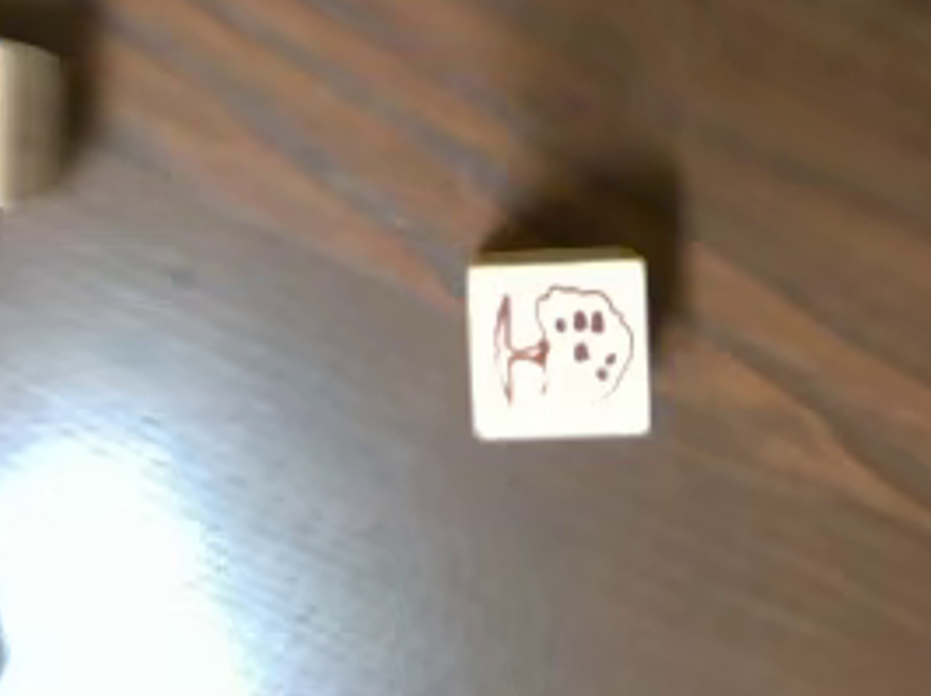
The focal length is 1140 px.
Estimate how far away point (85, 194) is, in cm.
23.3
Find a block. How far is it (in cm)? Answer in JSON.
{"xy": [554, 302], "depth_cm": 19.9}
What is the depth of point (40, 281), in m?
0.235
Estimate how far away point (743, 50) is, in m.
0.221
